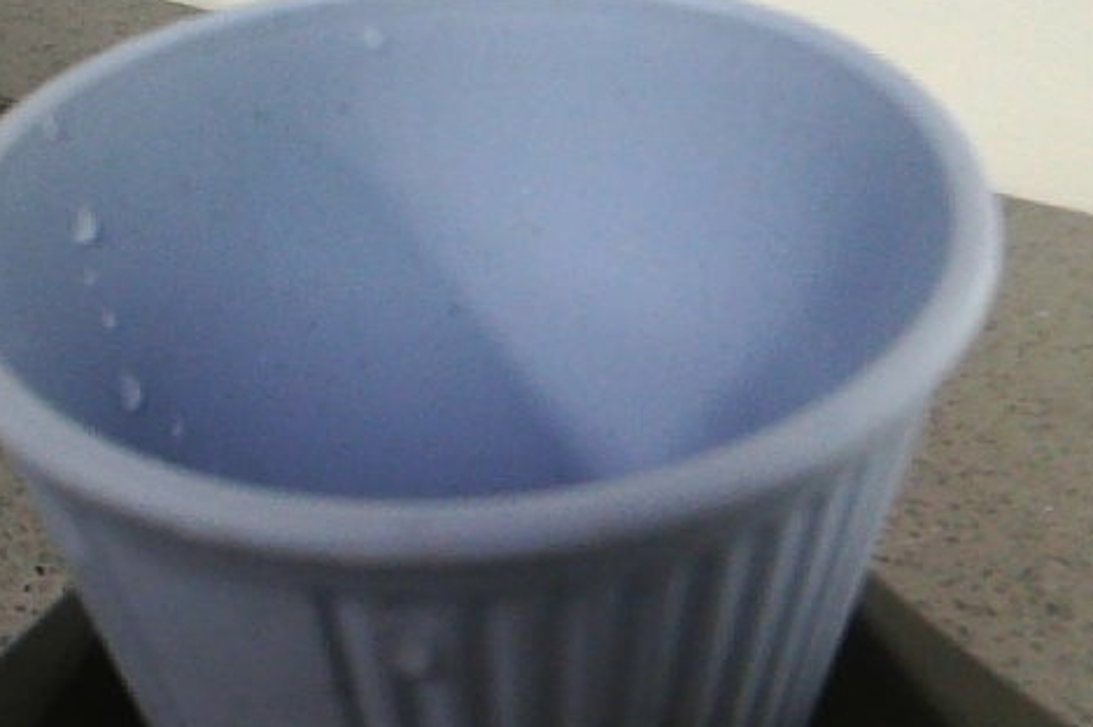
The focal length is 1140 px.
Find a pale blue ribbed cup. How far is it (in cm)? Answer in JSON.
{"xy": [457, 350], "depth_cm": 13.8}
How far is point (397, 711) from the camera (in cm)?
7.0
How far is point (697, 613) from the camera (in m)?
0.070
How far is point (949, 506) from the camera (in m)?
0.252
